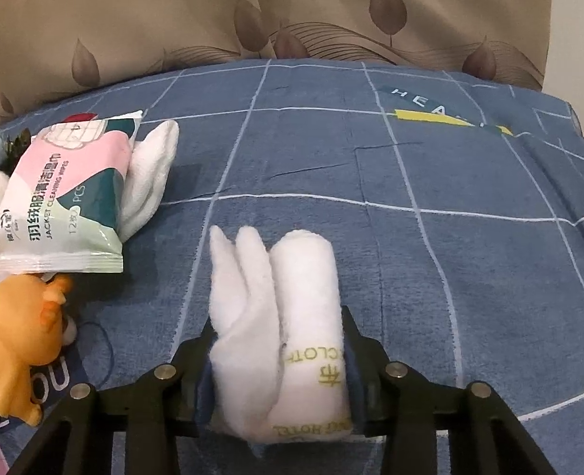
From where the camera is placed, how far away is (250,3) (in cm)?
26.9

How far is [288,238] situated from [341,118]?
0.17m

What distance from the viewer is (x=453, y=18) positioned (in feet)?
0.86

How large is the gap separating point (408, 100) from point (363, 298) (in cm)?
22.9

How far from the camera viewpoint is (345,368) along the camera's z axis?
0.08m

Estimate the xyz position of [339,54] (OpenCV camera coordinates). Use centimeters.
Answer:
(6.7, -25.0, 34.4)

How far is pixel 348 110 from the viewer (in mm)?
242

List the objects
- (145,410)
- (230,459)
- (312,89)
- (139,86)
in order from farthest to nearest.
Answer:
(139,86)
(312,89)
(230,459)
(145,410)

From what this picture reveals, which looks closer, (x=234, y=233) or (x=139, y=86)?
(x=234, y=233)

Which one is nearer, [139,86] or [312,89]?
[312,89]

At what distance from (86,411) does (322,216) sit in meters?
0.14

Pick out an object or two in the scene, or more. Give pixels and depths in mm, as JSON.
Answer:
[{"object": "blue checked cloth", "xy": [472, 202], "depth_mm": 167}, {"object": "rolled white towel", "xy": [286, 321], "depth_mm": 90}]

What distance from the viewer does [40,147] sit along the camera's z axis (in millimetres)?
121

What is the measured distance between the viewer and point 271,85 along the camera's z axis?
0.932ft

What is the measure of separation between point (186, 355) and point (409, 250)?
0.384ft

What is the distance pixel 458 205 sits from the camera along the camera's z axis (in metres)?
0.17

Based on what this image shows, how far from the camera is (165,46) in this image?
1.054 ft

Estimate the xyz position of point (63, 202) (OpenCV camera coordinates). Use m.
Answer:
(-0.106, -0.017, 0.107)
